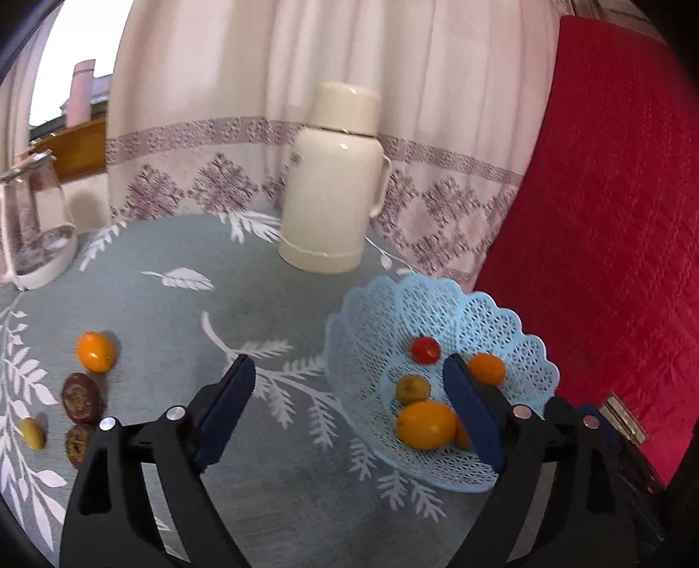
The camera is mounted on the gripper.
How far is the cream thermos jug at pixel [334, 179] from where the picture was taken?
299 millimetres
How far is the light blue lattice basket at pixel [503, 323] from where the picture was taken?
252 millimetres
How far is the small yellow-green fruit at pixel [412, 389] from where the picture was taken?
195 millimetres
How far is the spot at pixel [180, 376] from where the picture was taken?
185 millimetres
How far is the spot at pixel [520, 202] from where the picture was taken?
871 millimetres
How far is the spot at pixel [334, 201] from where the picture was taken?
314 millimetres
